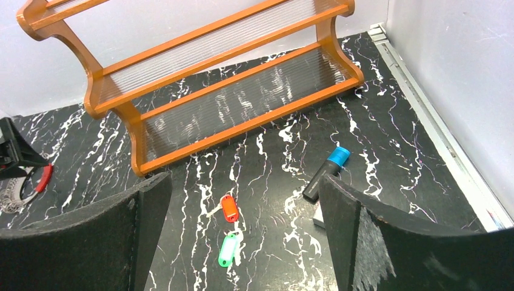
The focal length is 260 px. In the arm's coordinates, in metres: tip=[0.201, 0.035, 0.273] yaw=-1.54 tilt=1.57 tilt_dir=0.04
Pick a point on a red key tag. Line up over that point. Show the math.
Red key tag: at (229, 206)
Where the gripper would land: (304, 284)
Gap right in the picture ≈ -0.110 m
Gap up in the picture ≈ 0.126 m
Picture right, in the arm's axes = (cos(yaw), sin(yaw)) = (cos(-1.54), sin(-1.54)) = (0.031, -1.000)
Picture up, in the arm's axes = (-sin(yaw), cos(yaw)) = (1.000, 0.031)
Move = gap right × picture right + gap up × picture up = -0.110 × (0.031, -1.000) + 0.126 × (1.000, 0.031) = (0.123, 0.114) m
New position = tip + move = (0.201, 0.035) + (0.123, 0.114) = (0.324, 0.149) m
Length of the move = √(0.123² + 0.114²) = 0.168 m
Already lined up (within 0.02 m)? 0.168 ≥ 0.02, so no
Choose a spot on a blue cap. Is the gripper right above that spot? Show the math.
Blue cap: at (339, 154)
Where the gripper would land: (304, 284)
Gap right in the picture ≈ 0.084 m
Gap up in the picture ≈ 0.188 m
Picture right, in the arm's axes = (cos(yaw), sin(yaw)) = (cos(-1.54), sin(-1.54)) = (0.031, -1.000)
Picture up, in the arm's axes = (-sin(yaw), cos(yaw)) = (1.000, 0.031)
Move = gap right × picture right + gap up × picture up = 0.084 × (0.031, -1.000) + 0.188 × (1.000, 0.031) = (0.191, -0.078) m
New position = tip + move = (0.201, 0.035) + (0.191, -0.078) = (0.392, -0.043) m
Length of the move = √(0.191² + (-0.078)²) = 0.206 m
Lined up (within 0.02 m)? 0.206 ≥ 0.02, so no
